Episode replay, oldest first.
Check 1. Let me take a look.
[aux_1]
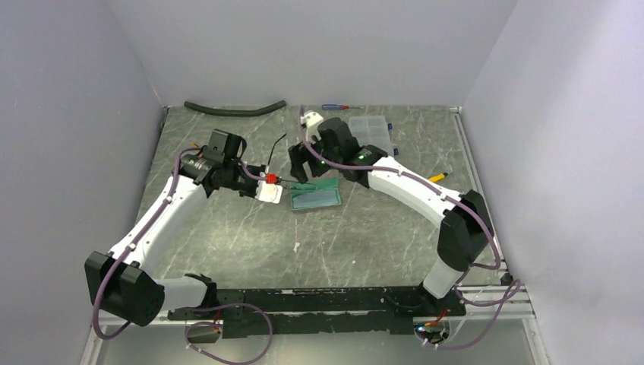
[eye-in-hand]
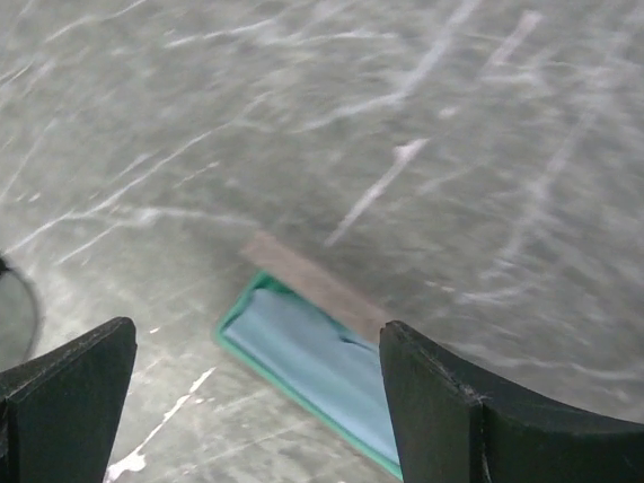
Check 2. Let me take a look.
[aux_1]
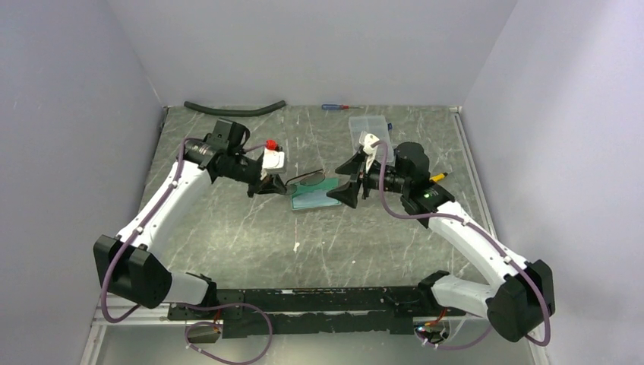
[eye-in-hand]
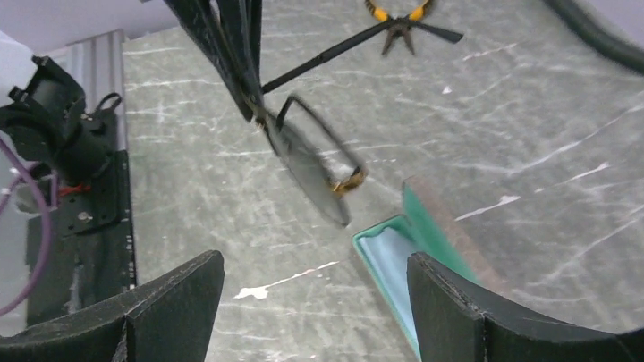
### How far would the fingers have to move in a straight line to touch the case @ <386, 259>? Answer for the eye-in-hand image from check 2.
26.5 centimeters

